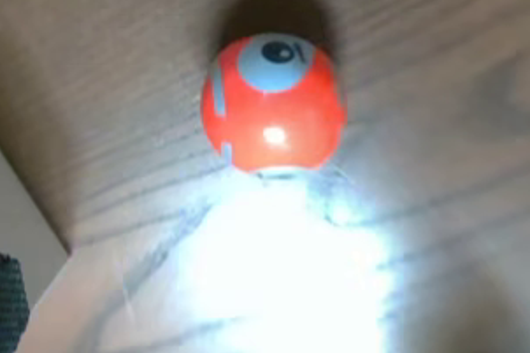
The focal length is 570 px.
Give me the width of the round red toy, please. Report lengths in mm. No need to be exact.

It measures about 54 millimetres.

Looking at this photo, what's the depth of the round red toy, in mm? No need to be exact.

Roughly 208 millimetres.

